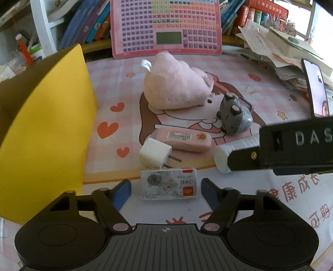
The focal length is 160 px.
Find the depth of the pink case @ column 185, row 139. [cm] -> 18.3
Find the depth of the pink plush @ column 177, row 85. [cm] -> 19.0
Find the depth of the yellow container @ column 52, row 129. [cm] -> 11.3
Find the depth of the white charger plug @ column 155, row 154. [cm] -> 16.4
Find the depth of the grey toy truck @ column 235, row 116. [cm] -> 18.5
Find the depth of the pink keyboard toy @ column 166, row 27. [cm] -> 33.9
